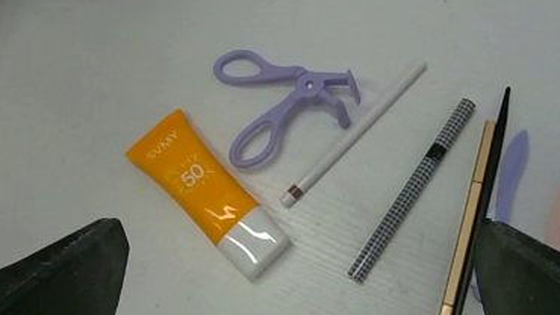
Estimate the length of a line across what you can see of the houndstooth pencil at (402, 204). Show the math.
Physical size ≈ 12.8 cm
Edges: (353, 279), (470, 102)
Size in pixels = sqrt((470 - 353)^2 + (279 - 102)^2) = 212 px
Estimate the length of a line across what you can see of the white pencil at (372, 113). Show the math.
Physical size ≈ 12.5 cm
Edges: (284, 204), (423, 62)
Size in pixels = sqrt((423 - 284)^2 + (204 - 62)^2) = 199 px
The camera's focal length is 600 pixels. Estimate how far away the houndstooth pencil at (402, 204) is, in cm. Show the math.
Depth = focal length * physical size / size in pixels = 600 * 12.8 / 212 = 36.2 cm
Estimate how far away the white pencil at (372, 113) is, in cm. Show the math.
Depth = focal length * physical size / size in pixels = 600 * 12.5 / 199 = 37.7 cm
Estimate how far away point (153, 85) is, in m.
0.404
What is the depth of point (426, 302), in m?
0.334
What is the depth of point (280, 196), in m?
0.366
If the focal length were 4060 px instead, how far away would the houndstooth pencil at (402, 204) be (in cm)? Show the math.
Depth = focal length * physical size / size in pixels = 4060 * 12.8 / 212 = 245.1 cm
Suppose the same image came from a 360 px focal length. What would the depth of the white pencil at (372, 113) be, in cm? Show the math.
Depth = focal length * physical size / size in pixels = 360 * 12.5 / 199 = 22.6 cm
